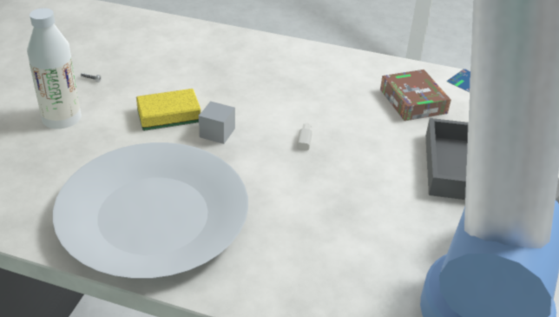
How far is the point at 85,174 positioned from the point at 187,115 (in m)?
0.178

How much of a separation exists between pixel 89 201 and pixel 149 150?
0.110 metres

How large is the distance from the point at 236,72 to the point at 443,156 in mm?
353

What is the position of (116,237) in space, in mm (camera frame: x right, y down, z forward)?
(-192, 93, 802)

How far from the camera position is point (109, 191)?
0.860 metres

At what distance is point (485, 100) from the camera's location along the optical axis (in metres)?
0.561

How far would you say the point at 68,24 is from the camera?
3.897 ft

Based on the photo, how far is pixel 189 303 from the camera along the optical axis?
29.12 inches

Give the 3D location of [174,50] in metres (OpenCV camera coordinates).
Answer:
(-0.175, -0.180, 1.135)

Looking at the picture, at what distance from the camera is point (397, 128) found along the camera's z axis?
3.269ft

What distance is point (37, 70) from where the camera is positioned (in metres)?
0.900

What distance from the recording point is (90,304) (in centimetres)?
187.7

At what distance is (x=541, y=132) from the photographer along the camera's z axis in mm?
559

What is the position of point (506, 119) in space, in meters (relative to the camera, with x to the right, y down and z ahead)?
(0.181, -0.031, 0.556)

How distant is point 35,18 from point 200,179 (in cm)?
29.7

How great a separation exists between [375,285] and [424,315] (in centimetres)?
6.4

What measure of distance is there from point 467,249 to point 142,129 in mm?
505

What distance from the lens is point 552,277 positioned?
63.4 centimetres
